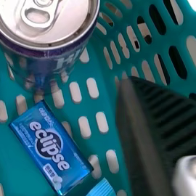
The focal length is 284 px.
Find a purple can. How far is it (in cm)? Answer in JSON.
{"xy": [41, 38], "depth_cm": 13.4}
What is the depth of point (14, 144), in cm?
26.1
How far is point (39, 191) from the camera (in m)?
0.253
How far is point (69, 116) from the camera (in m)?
0.274
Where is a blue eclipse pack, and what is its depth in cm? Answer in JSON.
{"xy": [50, 148], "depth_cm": 24.3}
